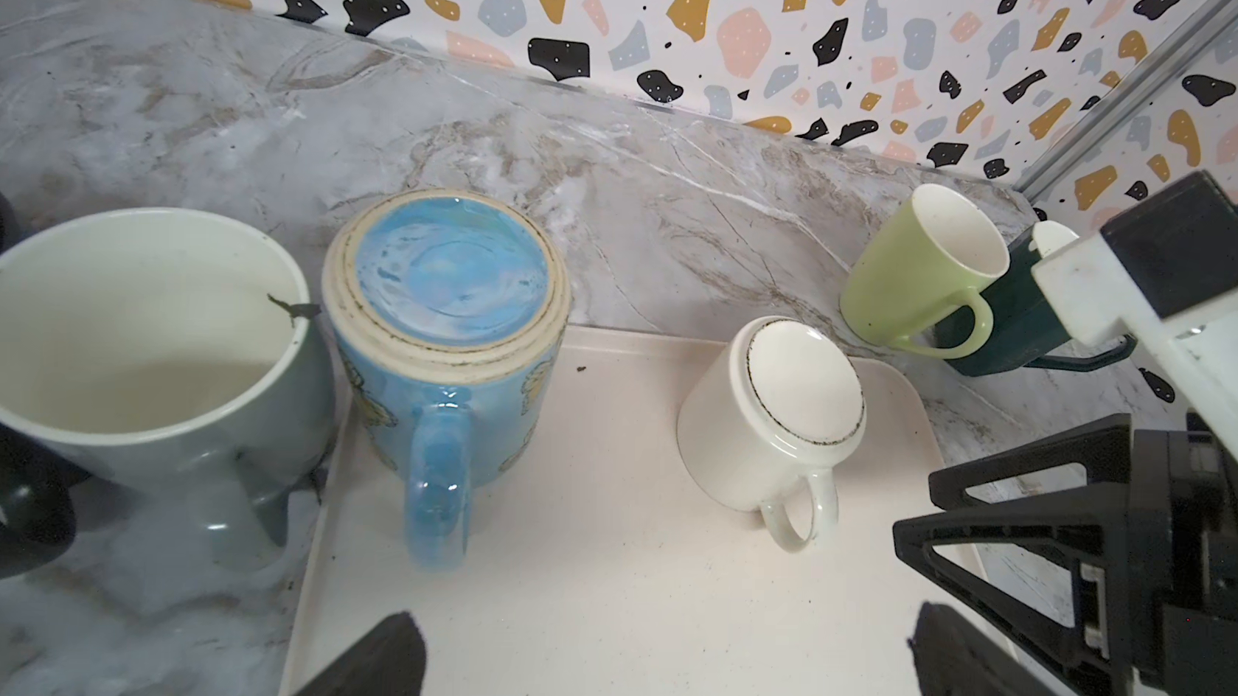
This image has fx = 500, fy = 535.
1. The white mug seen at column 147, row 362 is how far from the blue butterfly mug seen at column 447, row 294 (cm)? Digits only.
13.2
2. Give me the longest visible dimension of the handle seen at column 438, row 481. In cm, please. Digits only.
5.6
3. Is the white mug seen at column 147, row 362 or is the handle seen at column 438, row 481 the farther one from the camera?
white mug
